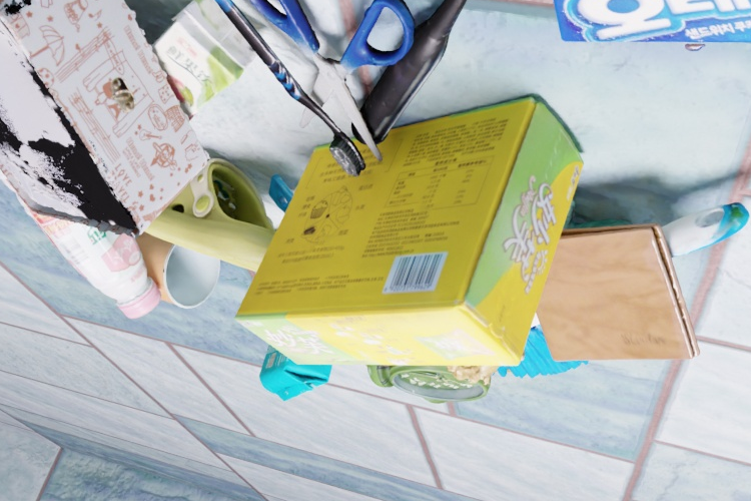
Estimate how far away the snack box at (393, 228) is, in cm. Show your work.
Edges: (238, 320), (577, 145)
Actual size parallel to the image plane ≈ 25.7 cm
Apparent size = √((577 - 238)² + (320 - 145)²) = 382 px
Focal length ≈ 920 px
Depth = focal length × actual size / apparent size = 920 × 25.7 / 382 = 61.9 cm
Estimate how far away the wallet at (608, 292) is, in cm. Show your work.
Edges: (536, 315), (689, 315)
Actual size parallel to the image plane ≈ 10.4 cm
Apparent size = 689 - 536 = 153 px
Depth = focal length × actual size / apparent size = 920 × 10.4 / 153 = 62.5 cm
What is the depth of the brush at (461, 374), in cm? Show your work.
Edges: (271, 178), (540, 328)
Actual size parallel to the image plane ≈ 24.7 cm
Apparent size = √((540 - 271)² + (328 - 178)²) = 308 px
Depth = focal length × actual size / apparent size = 920 × 24.7 / 308 = 73.8 cm
